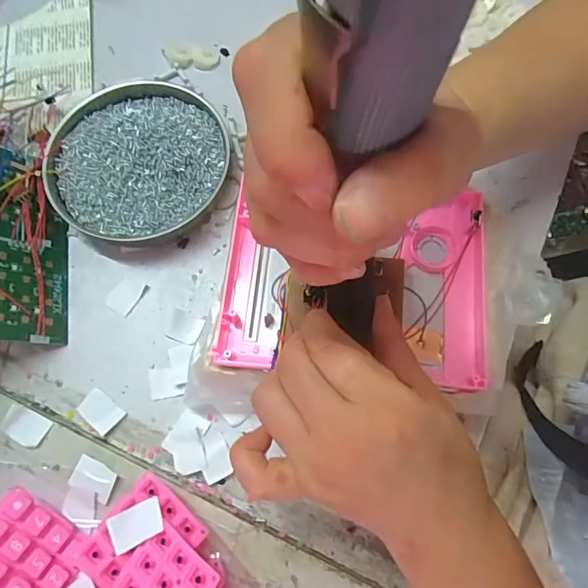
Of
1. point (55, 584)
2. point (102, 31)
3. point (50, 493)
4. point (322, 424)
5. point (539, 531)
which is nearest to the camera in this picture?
point (322, 424)

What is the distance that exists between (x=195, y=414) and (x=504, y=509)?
0.770 ft

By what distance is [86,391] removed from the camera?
1.027 ft

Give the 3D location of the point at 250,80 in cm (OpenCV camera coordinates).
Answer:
(-1.1, -5.6, 11.8)

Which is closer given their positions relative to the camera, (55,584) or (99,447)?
(55,584)

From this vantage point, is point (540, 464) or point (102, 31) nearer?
point (540, 464)

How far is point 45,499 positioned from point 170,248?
0.604 ft

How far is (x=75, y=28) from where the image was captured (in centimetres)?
40.6

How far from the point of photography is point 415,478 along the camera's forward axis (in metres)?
0.197

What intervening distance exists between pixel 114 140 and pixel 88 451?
0.746 ft

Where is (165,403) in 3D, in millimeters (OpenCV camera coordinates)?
(-87, 74, 310)

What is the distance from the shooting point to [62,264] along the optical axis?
338 mm

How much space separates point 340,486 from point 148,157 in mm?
274

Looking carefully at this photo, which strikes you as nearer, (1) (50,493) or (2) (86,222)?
(1) (50,493)

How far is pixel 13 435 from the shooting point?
11.63 inches

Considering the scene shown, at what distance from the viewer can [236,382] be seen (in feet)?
0.925

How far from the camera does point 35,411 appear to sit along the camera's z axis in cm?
30.0

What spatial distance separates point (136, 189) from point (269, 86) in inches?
10.30

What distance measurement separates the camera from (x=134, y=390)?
31.2 centimetres

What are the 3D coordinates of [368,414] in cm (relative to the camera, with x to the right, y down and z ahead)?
(3.2, 5.2, 19.5)

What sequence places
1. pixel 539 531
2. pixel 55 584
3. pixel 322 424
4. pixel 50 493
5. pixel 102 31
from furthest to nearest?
pixel 102 31 → pixel 539 531 → pixel 50 493 → pixel 55 584 → pixel 322 424

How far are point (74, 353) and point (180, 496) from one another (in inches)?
4.95

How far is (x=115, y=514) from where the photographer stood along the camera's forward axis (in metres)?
0.260
